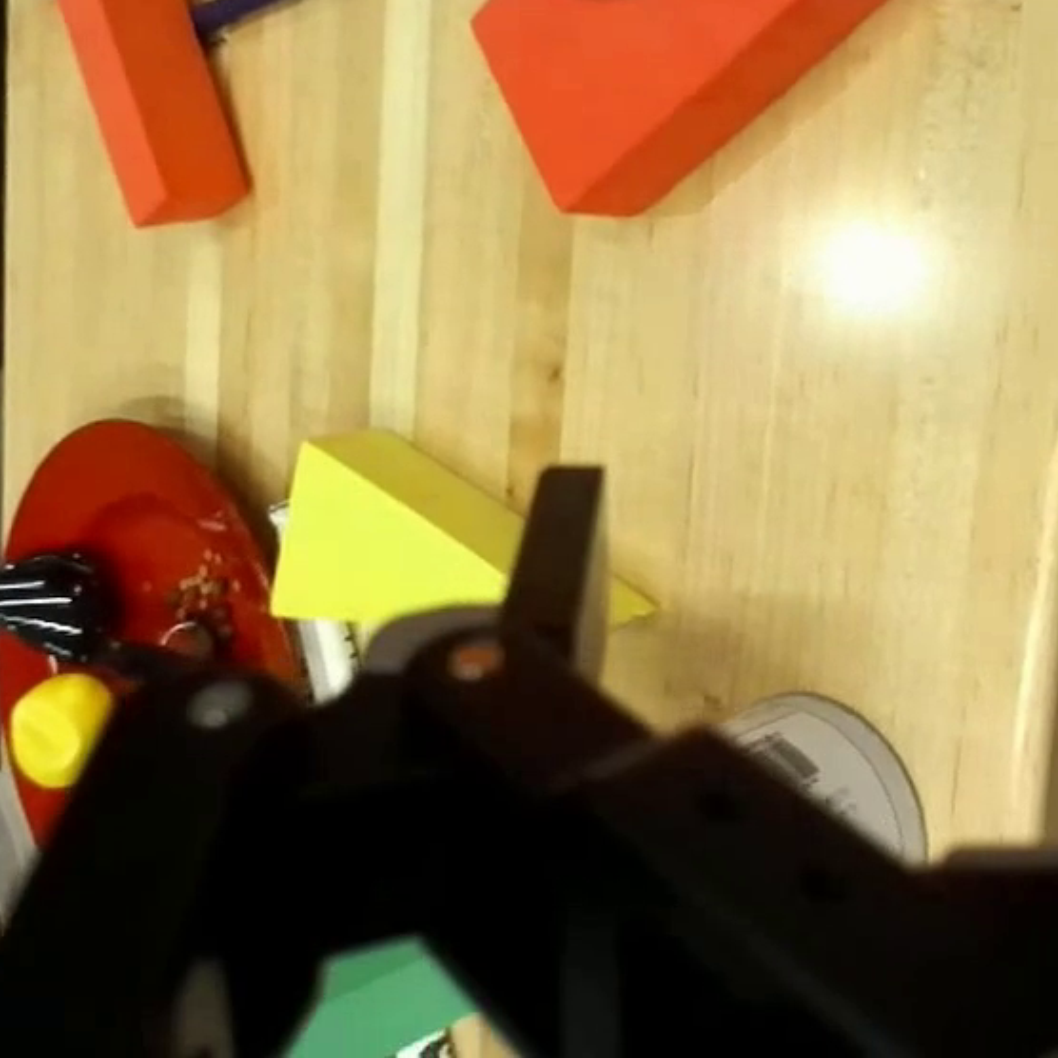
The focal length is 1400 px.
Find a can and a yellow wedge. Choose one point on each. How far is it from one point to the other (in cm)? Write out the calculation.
Can: pixel (842, 762), depth ≈ 40.1 cm
Yellow wedge: pixel (385, 547), depth ≈ 48.9 cm
Offset across the image ≈ 16.2 cm
Depth offset = 48.9 - 40.1 = 8.8 cm
Straight-line distance = √(offset across the image² + depth offset²) = √(16.2² + 8.8²) = 18.4 cm
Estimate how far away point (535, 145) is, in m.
0.422
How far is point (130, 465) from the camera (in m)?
0.631
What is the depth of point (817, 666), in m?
0.423
